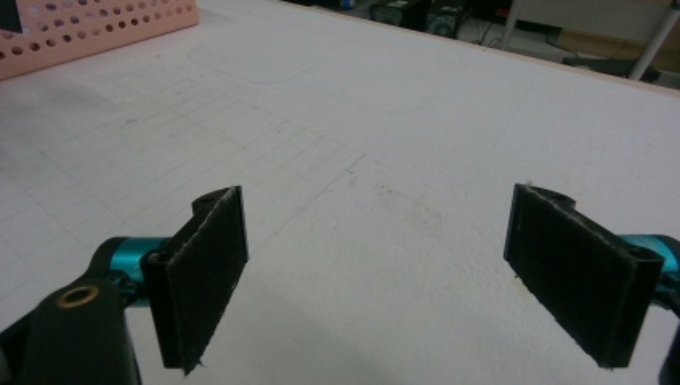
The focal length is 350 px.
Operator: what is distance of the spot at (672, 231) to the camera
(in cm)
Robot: 20.4 centimeters
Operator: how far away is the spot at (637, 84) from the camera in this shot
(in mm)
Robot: 354 millimeters
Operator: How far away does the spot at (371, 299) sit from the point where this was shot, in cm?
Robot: 17.0 centimeters
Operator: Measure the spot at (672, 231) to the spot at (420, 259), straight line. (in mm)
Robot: 154 millimeters
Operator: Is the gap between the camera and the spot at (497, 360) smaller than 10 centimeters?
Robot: nope
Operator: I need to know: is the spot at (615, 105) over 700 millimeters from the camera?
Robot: nope
